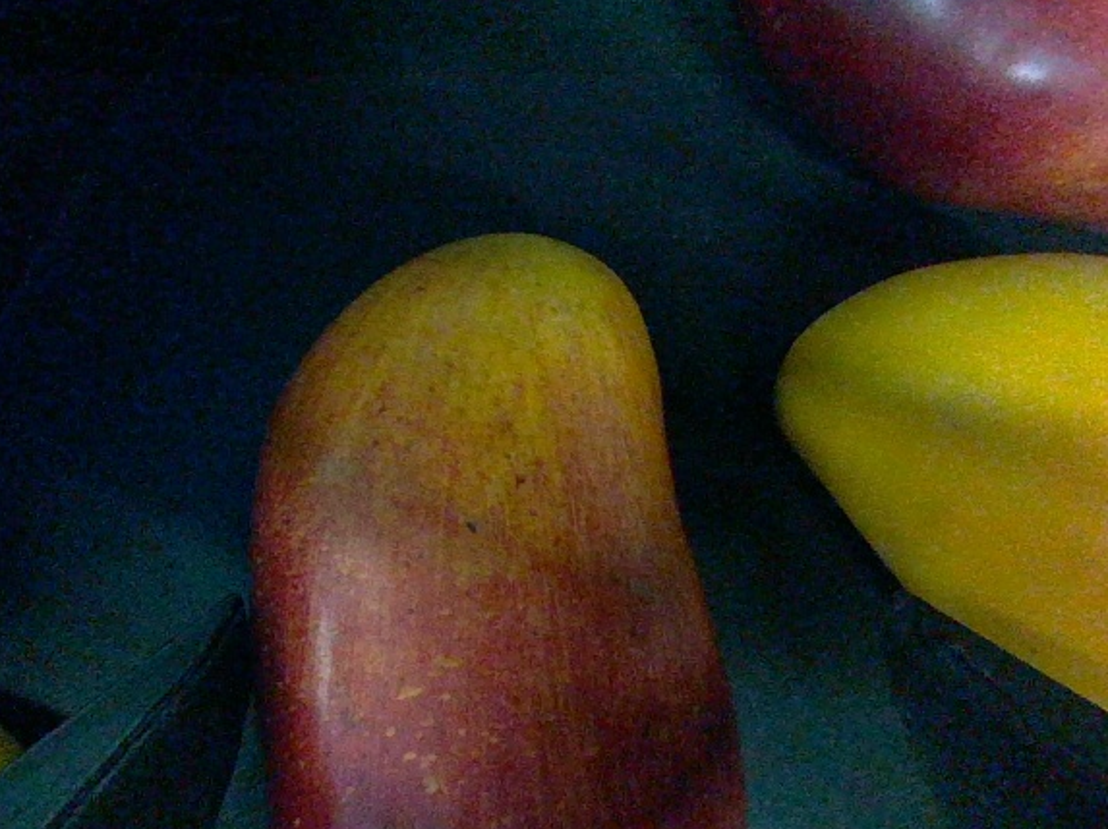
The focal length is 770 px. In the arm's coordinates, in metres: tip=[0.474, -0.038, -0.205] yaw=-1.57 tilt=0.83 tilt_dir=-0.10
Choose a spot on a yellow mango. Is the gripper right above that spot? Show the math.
Yellow mango: pixel (954, 437)
Spot straight below the gripper: (550, 616)
Offset right in the picture: about 0.052 m
Offset up in the picture: about 0.023 m
Picture right, in the arm's axes = (cos(yaw), sin(yaw)) = (cos(-1.57), sin(-1.57)) = (0.001, -1.000)
Picture up, in the arm's axes = (-sin(yaw), cos(yaw)) = (1.000, 0.001)
Move = offset right * picture right + offset up * picture up = 0.052 * (0.001, -1.000) + 0.023 * (1.000, 0.001) = (0.023, -0.052) m
Goal = tip + move = (0.474, -0.038) + (0.023, -0.052) = (0.497, -0.090) m
Distance to move = sqrt(0.023^2 + (-0.052)^2) = 0.057 m
Lined up (within 0.02 m)? 0.057 >= 0.02, so no
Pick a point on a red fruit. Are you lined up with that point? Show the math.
Red fruit: pixel (954, 70)
Spot straight below the gripper: (550, 616)
Offset right in the picture: about 0.056 m
Offset up in the picture: about 0.076 m
Picture right, in the arm's axes = (cos(yaw), sin(yaw)) = (cos(-1.57), sin(-1.57)) = (0.001, -1.000)
Picture up, in the arm's axes = (-sin(yaw), cos(yaw)) = (1.000, 0.001)
Move = offset right * picture right + offset up * picture up = 0.056 * (0.001, -1.000) + 0.076 * (1.000, 0.001) = (0.076, -0.056) m
Goal = tip + move = (0.474, -0.038) + (0.076, -0.056) = (0.550, -0.094) m
Distance to move = sqrt(0.076^2 + (-0.056)^2) = 0.094 m
Lined up (within 0.02 m)? 0.094 >= 0.02, so no
